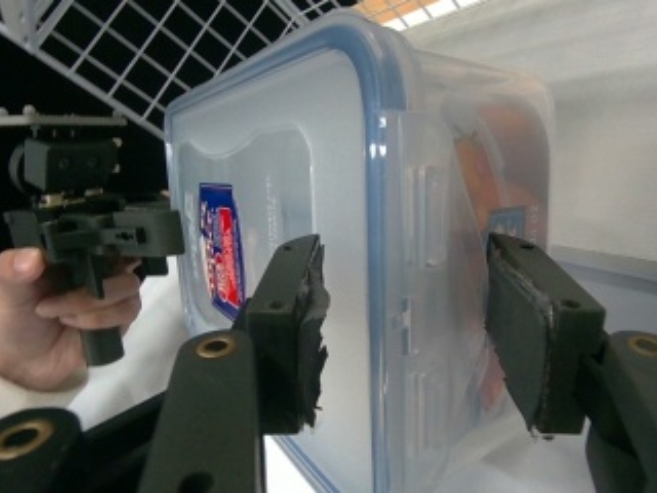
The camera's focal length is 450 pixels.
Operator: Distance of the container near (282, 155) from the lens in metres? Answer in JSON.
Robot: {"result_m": 0.135}
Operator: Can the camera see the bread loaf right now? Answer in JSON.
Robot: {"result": false}
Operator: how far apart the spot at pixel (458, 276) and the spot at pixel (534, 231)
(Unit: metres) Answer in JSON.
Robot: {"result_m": 0.045}
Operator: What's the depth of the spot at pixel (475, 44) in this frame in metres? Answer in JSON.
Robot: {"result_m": 0.249}
